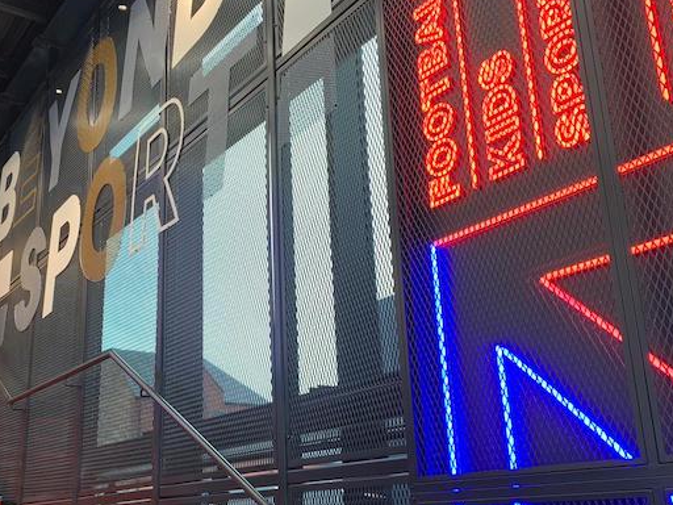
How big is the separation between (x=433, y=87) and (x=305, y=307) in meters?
1.20

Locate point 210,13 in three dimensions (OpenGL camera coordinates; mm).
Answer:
(-802, 1519, -5193)

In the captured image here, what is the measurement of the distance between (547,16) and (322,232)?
142cm

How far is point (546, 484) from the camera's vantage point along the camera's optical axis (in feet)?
8.51

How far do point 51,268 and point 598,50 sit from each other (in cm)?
553

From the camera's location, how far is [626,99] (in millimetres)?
2654

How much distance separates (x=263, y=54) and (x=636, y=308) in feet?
9.07

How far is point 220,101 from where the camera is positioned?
4.87 meters

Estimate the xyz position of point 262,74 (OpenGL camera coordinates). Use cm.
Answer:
(-41, 98, -452)

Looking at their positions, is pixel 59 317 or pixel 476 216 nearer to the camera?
pixel 476 216

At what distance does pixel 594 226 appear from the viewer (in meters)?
2.66

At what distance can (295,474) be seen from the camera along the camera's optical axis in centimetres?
369

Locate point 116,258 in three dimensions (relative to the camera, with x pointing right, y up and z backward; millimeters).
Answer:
(-1618, -43, -5899)

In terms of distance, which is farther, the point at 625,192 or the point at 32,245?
the point at 32,245

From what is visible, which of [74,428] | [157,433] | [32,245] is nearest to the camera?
[157,433]

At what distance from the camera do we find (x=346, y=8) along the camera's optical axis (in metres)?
3.98

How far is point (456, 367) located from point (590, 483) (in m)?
0.68

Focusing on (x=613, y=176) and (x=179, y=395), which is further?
(x=179, y=395)

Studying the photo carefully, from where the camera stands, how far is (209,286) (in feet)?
15.3

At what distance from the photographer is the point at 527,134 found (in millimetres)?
2893

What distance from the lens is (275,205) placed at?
4149mm

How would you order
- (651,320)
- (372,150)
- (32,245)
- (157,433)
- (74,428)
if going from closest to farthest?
(651,320) < (372,150) < (157,433) < (74,428) < (32,245)

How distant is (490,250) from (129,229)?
3.46 m
